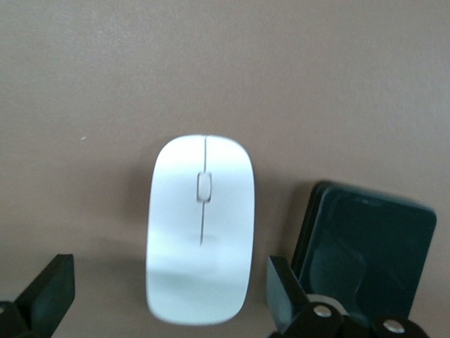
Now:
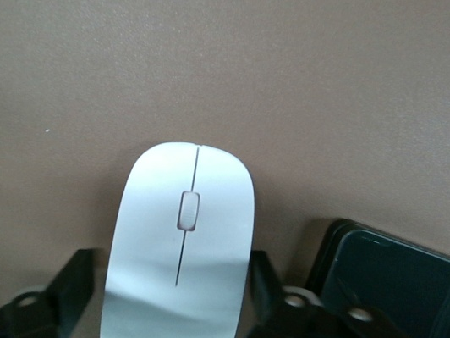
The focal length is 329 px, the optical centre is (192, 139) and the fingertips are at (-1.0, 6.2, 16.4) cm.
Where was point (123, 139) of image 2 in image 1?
[144, 138]
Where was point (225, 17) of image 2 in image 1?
[214, 31]
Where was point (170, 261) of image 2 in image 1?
[193, 228]
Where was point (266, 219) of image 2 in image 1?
[263, 188]
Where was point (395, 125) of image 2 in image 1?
[357, 102]
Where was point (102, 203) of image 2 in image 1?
[133, 191]
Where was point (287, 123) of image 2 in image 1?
[272, 110]
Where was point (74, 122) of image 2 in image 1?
[103, 129]
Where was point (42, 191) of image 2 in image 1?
[84, 187]
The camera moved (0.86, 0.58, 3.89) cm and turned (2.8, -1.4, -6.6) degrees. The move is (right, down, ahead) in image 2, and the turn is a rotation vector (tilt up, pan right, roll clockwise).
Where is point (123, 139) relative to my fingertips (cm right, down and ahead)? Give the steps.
Match in image 1: (144, 138)
Lens distortion: small
With the camera's turn undone = (144, 138) rotated by (-2.8, 1.4, 6.6) degrees = (152, 149)
Disparity in x = 152 - 123 = 29 px
Pixels from centre = 152 - 192 = -40 px
Depth = (focal length * move right - pixels from centre * move ahead) / disparity = (329 * 0.86 - (-40) * 3.89) / 29 = (282.94 - (-155.6)) / 29 = 438.54 / 29 = 15.1 cm
Right of the camera = (x - centre x) * depth / focal length = (123 - 192) * 15.1 / 329 = -3.2 cm
Down from the camera = (y - centre y) * depth / focal length = (139 - 139) * 15.1 / 329 = 0.0 cm
Offset = (right, down, depth) - fingertips = (-3.2, 0.0, 15.1) - (-1.0, 6.2, 16.4) = (-2.2, -6.2, -1.3) cm
Between the fingers? no
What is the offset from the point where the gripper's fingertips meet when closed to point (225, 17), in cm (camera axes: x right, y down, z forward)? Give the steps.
Match in image 1: (214, 31)
Lens distortion: small
With the camera's turn undone = (214, 31) rotated by (-2.8, 1.4, 6.6) degrees = (233, 52)
Disparity in y = 52 - 17 = 35 px
Pixels from centre = 52 - 139 = -87 px
Depth = (focal length * move down - pixels from centre * move ahead) / disparity = (329 * 0.58 - (-87) * 3.89) / 35 = (190.82 - (-338.43)) / 35 = 529.25 / 35 = 15.1 cm
Right of the camera = (x - centre x) * depth / focal length = (225 - 192) * 15.1 / 329 = 1.5 cm
Down from the camera = (y - centre y) * depth / focal length = (17 - 139) * 15.1 / 329 = -5.6 cm
Offset = (right, down, depth) - fingertips = (1.5, -5.6, 15.1) - (-1.0, 6.2, 16.4) = (2.5, -11.8, -1.3) cm
Between the fingers? no
